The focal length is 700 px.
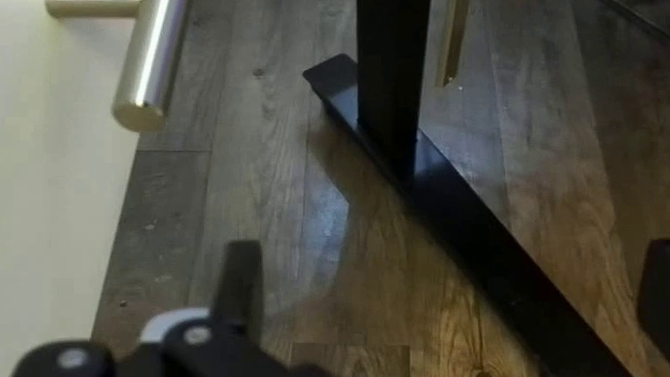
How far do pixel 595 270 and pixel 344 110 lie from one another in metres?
0.422

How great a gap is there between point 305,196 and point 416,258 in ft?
0.636

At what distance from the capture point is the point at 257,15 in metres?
1.282

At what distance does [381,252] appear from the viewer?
1.014 m

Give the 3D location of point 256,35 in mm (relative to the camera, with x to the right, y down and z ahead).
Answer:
(-139, -273, 1254)

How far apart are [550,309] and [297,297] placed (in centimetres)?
33.6

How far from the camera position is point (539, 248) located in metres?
1.013

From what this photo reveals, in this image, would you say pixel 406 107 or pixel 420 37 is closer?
pixel 420 37

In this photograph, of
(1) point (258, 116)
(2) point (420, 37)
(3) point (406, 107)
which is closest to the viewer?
(2) point (420, 37)

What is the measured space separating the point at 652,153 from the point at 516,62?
10.36 inches

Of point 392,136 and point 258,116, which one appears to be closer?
point 392,136

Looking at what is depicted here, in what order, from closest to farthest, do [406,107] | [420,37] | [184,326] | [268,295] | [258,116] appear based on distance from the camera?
[184,326], [420,37], [406,107], [268,295], [258,116]

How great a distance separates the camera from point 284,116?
3.785ft

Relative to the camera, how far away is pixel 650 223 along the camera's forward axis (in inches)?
40.63

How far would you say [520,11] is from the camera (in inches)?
50.04

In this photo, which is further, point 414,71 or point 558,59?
point 558,59

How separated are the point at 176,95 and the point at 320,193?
1.028 ft

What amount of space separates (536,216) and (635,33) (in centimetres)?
43.2

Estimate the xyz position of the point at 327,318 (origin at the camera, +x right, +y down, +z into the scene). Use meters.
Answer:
(-0.010, 0.178, 0.961)

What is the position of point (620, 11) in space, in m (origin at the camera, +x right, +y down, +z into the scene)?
(0.505, -0.314, 1.261)

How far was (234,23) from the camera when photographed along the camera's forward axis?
50.02 inches

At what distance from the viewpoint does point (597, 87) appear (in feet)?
3.848

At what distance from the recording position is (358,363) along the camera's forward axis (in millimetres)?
926
